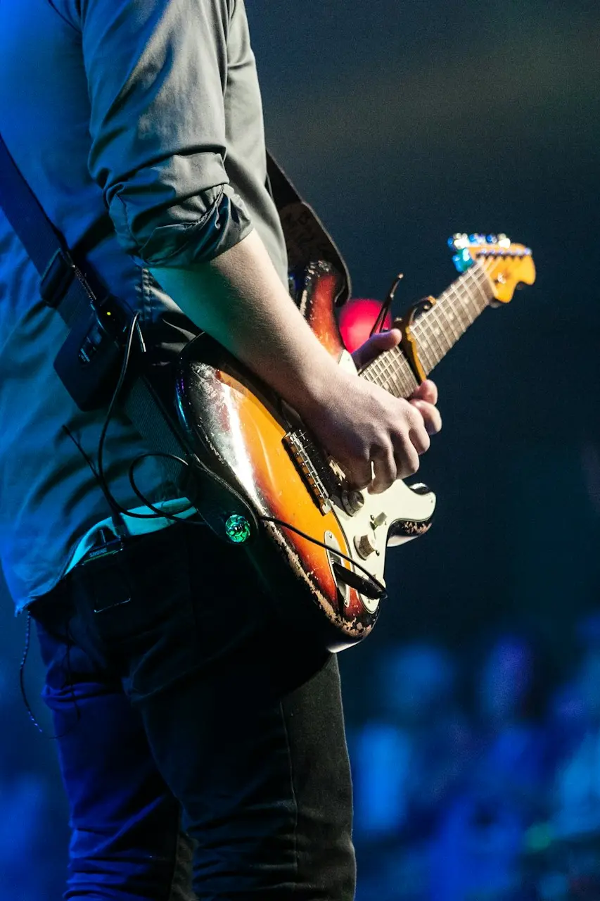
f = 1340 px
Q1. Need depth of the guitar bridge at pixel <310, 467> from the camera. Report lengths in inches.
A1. Approximately 85.7 inches.

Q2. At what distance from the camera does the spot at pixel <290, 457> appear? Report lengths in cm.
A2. Approximately 214.1 centimeters.

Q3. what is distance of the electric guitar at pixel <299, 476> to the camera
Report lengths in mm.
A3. That's 2144 millimeters.

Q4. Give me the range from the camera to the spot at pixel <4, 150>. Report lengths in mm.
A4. 2169 millimeters from the camera.

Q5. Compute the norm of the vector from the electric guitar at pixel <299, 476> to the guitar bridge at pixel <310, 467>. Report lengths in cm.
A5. approx 4.0 centimeters

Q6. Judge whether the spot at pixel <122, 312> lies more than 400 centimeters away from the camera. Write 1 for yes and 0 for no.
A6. 0

